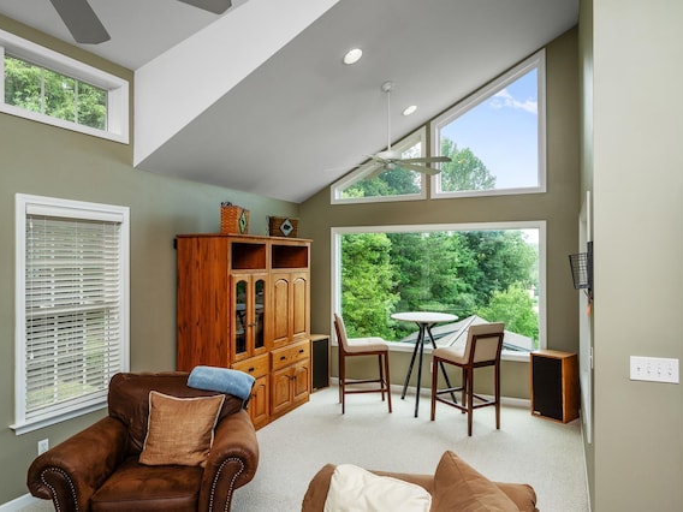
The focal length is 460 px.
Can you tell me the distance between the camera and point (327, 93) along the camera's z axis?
390 centimetres

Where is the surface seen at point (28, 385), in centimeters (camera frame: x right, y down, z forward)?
(-200, 83, 295)

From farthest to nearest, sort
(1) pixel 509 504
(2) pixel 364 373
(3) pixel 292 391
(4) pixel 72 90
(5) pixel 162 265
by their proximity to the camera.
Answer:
(2) pixel 364 373 → (3) pixel 292 391 → (5) pixel 162 265 → (4) pixel 72 90 → (1) pixel 509 504

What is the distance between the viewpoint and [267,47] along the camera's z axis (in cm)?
316

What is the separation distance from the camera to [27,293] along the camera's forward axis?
115 inches

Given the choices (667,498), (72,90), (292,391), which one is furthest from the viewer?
(292,391)

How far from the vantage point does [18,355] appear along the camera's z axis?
112 inches

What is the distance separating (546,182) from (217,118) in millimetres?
3417

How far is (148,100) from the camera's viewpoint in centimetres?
358

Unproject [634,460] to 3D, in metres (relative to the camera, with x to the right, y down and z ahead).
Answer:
(1.30, 0.91, 2.05)

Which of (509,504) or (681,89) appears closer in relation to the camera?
(509,504)

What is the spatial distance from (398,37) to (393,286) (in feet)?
9.98

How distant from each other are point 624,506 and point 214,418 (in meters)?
2.15

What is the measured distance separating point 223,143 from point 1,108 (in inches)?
61.0

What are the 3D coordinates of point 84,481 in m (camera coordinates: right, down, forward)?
(-1.25, 1.10, 2.25)

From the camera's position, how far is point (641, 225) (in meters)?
2.05

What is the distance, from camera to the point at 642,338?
2.06 m

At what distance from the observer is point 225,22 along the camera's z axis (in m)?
3.29

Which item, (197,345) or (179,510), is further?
(197,345)

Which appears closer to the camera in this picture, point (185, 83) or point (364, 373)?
point (185, 83)

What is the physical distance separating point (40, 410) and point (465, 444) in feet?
10.6

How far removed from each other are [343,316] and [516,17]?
150 inches

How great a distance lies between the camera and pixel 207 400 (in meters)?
2.82
